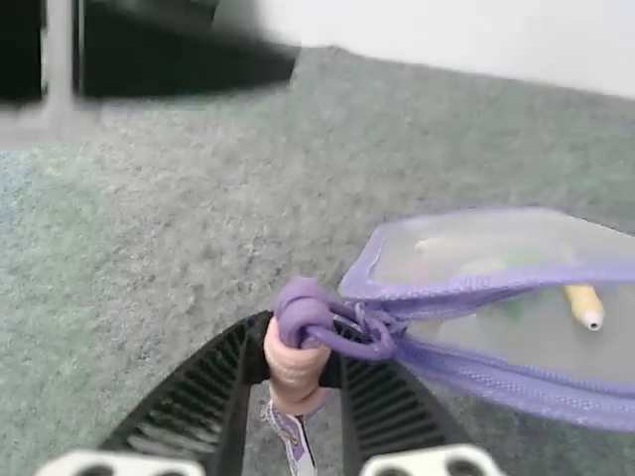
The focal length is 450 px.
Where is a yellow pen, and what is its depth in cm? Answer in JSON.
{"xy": [587, 309], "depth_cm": 25.3}
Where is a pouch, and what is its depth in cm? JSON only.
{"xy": [503, 324], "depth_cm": 25.3}
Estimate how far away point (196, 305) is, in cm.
30.7
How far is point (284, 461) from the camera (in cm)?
23.4
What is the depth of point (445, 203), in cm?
34.7
